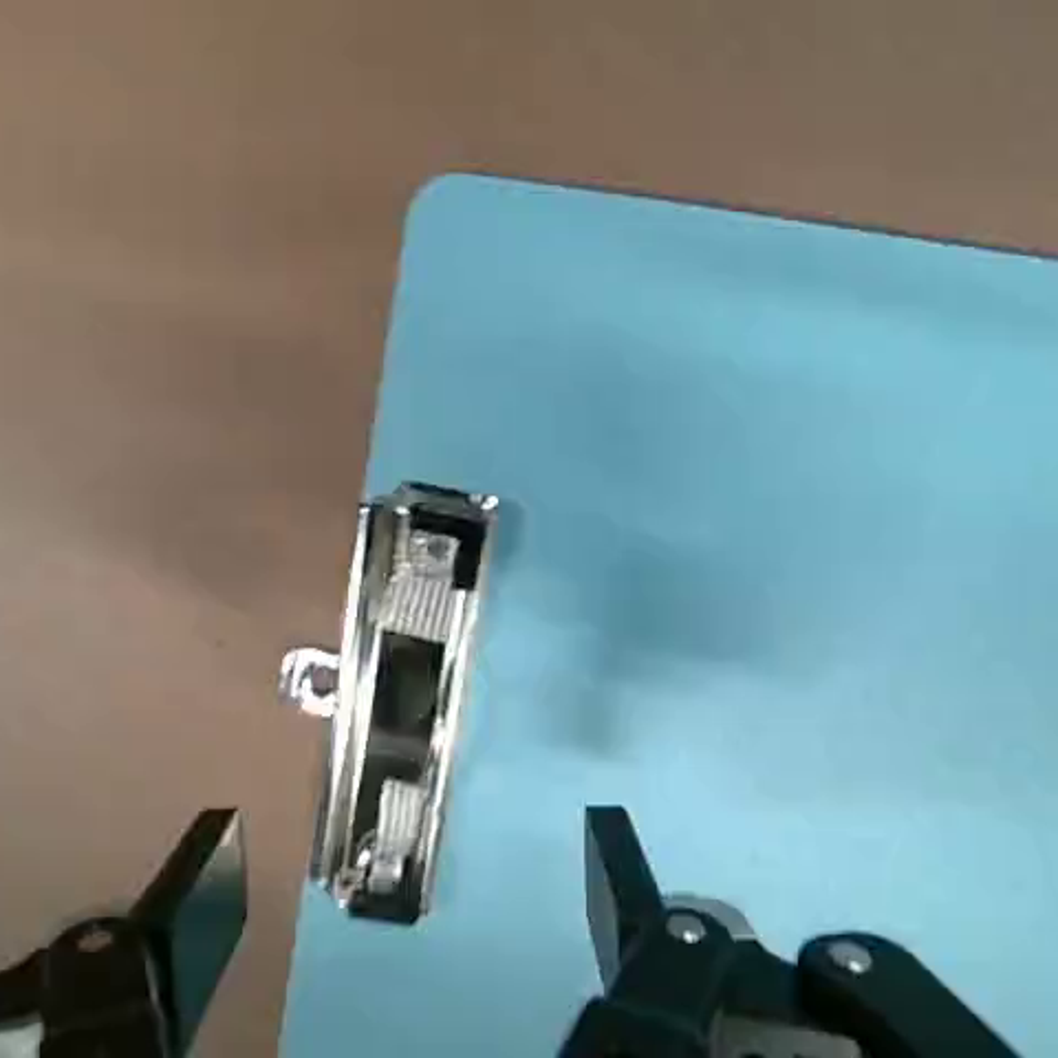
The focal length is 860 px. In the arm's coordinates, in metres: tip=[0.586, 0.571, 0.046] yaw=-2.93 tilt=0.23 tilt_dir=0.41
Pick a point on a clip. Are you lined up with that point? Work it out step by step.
Clip: pixel (400, 702)
Spot straight below the gripper: (450, 776)
Gap right in the picture: about -0.010 m
Gap up in the picture: about 0.016 m
Picture right, in the arm's axes = (cos(yaw), sin(yaw)) = (cos(-2.93), sin(-2.93)) = (-0.978, -0.210)
Picture up, in the arm's axes = (-sin(yaw), cos(yaw)) = (0.210, -0.978)
Move = gap right * picture right + gap up * picture up = -0.010 * (-0.978, -0.210) + 0.016 * (0.210, -0.978) = (0.013, -0.014) m
Goal = tip + move = (0.586, 0.571) + (0.013, -0.014) = (0.599, 0.557) m
Length of the move = sqrt(0.013^2 + (-0.014)^2) = 0.019 m
Lined up (within 0.02 m)? 0.019 < 0.02, so yes
